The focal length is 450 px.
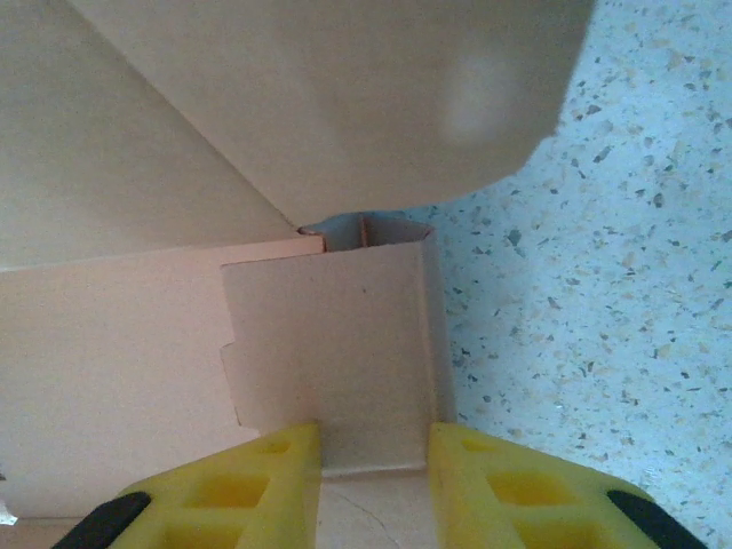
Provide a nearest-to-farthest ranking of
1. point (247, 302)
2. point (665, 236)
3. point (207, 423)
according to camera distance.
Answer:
point (247, 302) < point (665, 236) < point (207, 423)

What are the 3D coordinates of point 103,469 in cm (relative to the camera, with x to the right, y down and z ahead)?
(-9.1, 6.6, 15.3)

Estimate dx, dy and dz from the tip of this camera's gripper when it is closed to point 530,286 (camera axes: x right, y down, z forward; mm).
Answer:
(42, -33, 26)

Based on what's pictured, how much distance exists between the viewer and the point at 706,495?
128 mm

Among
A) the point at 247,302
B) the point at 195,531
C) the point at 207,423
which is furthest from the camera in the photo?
the point at 207,423

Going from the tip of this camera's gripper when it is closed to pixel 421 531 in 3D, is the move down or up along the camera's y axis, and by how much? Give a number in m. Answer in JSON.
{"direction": "down", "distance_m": 0.022}

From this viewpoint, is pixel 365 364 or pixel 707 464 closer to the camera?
pixel 365 364

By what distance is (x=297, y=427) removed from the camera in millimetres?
88

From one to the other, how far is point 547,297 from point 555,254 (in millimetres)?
12

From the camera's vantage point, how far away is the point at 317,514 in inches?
3.59

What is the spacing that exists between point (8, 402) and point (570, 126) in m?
0.192

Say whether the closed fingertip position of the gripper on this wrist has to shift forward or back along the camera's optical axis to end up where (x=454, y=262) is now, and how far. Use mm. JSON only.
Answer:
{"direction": "forward", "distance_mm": 27}

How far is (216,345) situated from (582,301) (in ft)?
0.340

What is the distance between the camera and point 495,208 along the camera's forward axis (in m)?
0.115

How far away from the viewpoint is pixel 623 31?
101 mm

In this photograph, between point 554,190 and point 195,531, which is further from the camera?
point 554,190

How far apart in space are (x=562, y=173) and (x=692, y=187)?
0.031 meters

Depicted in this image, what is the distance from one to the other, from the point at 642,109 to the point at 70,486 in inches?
8.32

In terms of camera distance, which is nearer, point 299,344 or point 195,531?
point 195,531

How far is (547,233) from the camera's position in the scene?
0.115 meters

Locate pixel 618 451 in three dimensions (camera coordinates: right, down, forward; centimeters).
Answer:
(7.2, 5.0, 12.8)

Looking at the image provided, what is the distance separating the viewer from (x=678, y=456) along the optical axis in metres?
0.126

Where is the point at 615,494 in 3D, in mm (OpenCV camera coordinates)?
(35, 30, 62)

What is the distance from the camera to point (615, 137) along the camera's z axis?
10.7cm

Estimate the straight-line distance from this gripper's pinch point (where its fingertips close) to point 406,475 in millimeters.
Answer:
10

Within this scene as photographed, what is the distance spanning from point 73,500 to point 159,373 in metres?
0.068

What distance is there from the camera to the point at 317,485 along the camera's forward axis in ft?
0.291
